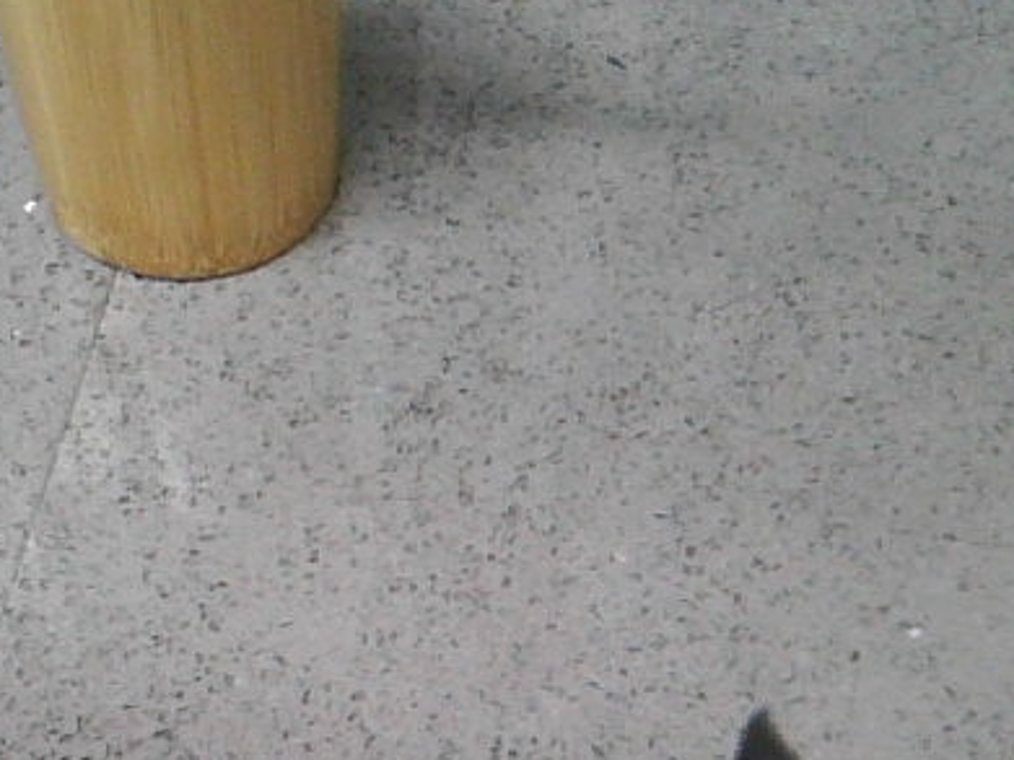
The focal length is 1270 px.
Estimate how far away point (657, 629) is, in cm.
28.2
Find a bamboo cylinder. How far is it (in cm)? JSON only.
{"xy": [172, 47], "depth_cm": 27.0}
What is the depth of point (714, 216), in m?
0.34
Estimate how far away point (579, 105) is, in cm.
36.4
